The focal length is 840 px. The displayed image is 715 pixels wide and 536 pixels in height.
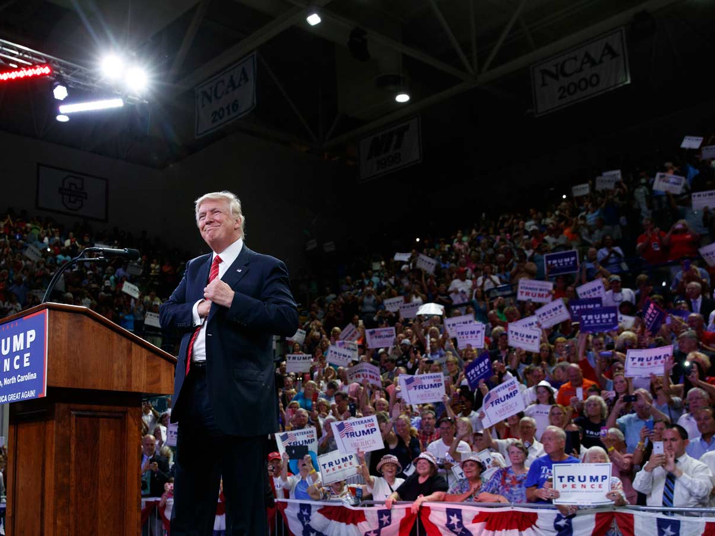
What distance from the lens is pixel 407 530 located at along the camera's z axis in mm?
6825

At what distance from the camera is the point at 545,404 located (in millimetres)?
8236

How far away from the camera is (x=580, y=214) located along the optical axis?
1478cm

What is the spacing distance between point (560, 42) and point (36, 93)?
13.4 m

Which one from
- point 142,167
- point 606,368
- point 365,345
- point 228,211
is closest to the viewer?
point 228,211

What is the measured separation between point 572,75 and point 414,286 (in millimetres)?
4559

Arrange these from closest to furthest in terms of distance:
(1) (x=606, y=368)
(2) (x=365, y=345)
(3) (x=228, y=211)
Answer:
(3) (x=228, y=211)
(1) (x=606, y=368)
(2) (x=365, y=345)

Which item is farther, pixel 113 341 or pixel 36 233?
pixel 36 233

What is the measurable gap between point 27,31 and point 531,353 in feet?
44.6

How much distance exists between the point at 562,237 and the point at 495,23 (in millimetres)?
5914

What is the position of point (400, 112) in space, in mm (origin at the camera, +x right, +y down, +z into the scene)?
(975, -3519, 18999)

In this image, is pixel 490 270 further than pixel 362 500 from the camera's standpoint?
Yes

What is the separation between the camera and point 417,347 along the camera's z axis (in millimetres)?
12315

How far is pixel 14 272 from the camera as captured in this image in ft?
52.3

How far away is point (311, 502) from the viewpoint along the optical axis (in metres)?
7.51

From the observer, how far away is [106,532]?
2.89 meters

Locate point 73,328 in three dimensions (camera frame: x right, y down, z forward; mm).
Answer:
(-993, 211, 2902)

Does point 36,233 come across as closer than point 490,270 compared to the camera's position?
No

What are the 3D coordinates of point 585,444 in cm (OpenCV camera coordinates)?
(197, 153, 731)

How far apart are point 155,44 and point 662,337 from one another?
12280 millimetres

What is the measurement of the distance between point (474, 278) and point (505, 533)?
28.0ft

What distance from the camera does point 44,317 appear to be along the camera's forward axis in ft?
9.31

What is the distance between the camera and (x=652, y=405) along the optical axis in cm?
732
